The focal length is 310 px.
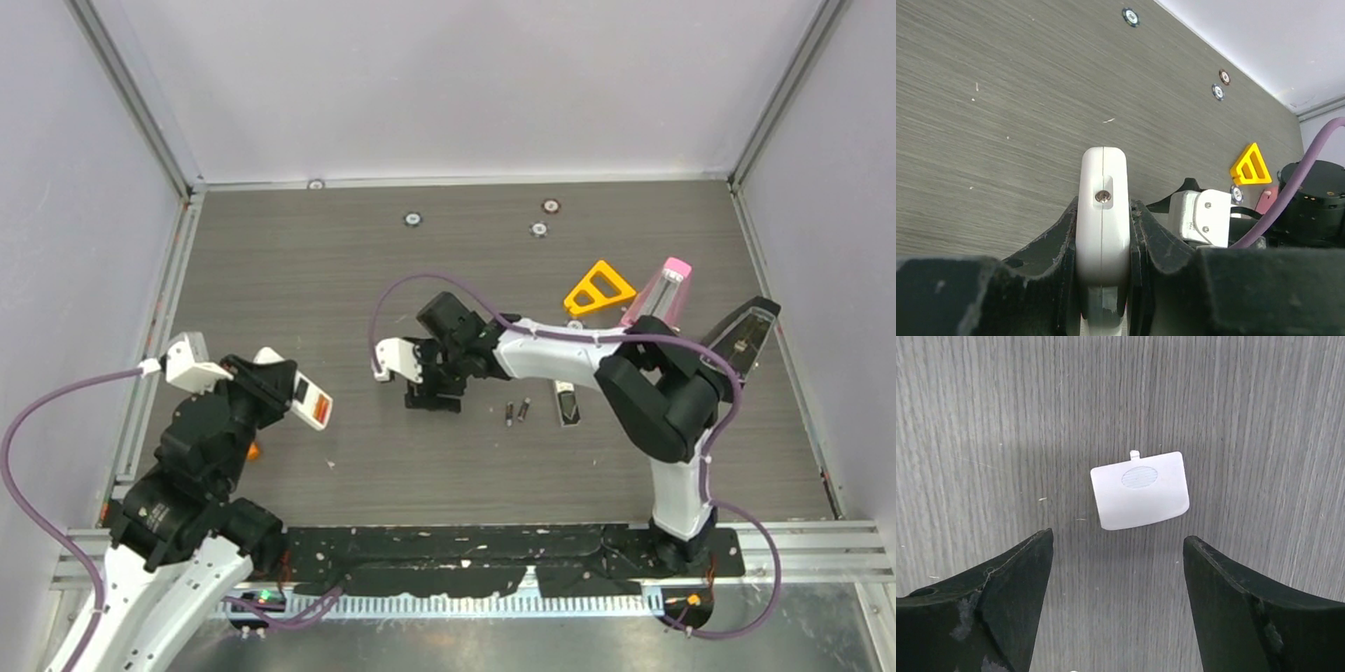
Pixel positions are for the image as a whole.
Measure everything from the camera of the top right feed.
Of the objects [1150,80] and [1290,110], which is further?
[1290,110]

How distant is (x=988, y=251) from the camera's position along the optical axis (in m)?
0.310

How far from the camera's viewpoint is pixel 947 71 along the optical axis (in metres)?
0.336

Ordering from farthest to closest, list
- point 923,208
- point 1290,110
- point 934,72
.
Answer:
point 1290,110
point 934,72
point 923,208

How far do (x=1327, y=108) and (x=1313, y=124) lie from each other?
5.8 centimetres

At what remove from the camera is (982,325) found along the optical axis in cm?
3.6

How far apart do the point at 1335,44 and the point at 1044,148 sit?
0.755 meters

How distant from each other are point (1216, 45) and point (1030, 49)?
0.507 metres

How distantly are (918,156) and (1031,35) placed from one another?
22.3 cm

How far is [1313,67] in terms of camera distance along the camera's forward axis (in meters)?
0.811

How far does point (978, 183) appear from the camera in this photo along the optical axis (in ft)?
1.057

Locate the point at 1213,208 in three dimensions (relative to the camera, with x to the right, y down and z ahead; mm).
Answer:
(75, 34, 253)

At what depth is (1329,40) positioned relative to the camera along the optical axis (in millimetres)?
734

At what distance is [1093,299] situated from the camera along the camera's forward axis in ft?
0.304

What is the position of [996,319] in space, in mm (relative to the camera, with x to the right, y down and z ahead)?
(-16, 19, 38)

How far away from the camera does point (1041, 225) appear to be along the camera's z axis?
0.352 m

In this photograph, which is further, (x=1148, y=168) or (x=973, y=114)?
(x=1148, y=168)
